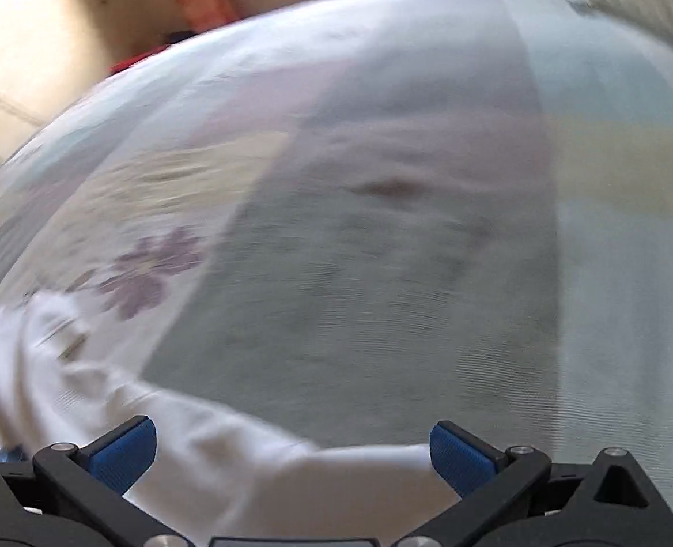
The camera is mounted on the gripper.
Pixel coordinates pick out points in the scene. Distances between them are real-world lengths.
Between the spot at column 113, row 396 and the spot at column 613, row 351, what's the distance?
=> 0.286 m
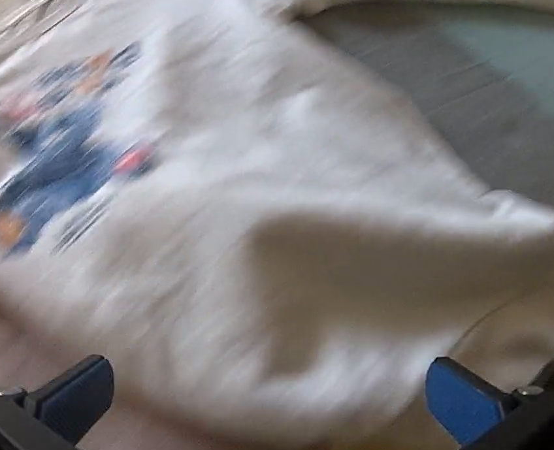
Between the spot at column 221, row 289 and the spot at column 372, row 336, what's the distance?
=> 0.073 m
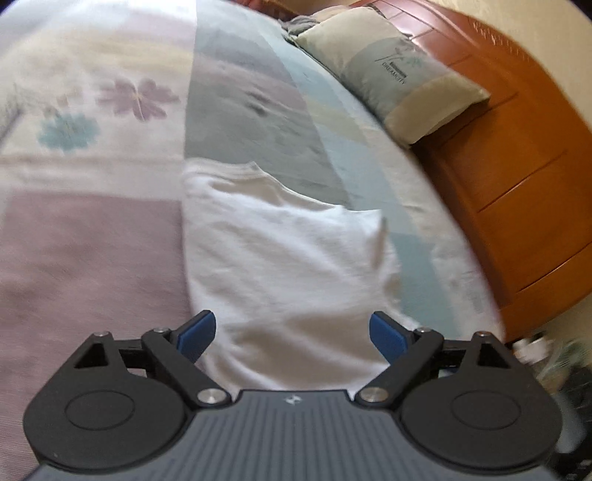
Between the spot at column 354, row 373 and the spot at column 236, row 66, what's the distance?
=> 0.541 m
